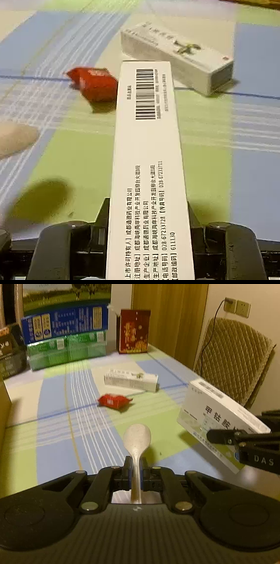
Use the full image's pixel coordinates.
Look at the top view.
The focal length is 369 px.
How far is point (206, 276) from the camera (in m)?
0.093
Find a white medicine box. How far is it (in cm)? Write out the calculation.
Location: (146, 174)
Edge pixels: (111, 184), (185, 184)
Apparent size = 185 - 111 = 74 px
Physical size: about 2.2 cm
Distance from the camera = focal length * physical size / apparent size = 369 * 2.2 / 74 = 11.0 cm
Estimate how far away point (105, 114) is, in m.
0.325
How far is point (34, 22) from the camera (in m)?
0.489
